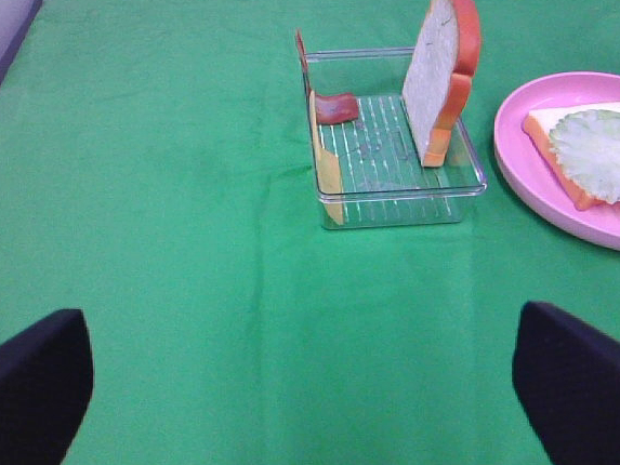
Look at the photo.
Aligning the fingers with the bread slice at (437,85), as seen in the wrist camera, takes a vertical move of 0.2 in up.
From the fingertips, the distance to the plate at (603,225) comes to 15.8 in.
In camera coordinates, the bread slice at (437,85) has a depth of 17.5 in.
